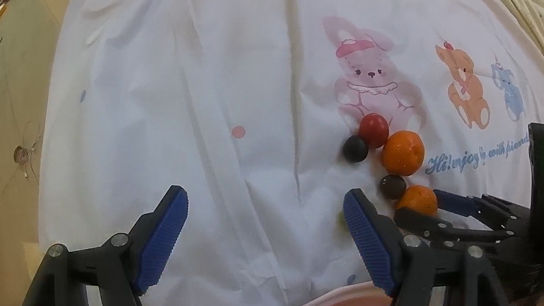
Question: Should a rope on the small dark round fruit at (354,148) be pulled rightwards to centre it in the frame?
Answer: no

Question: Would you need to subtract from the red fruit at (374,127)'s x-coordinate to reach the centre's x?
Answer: yes

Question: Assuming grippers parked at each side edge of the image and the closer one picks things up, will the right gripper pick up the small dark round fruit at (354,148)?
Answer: yes

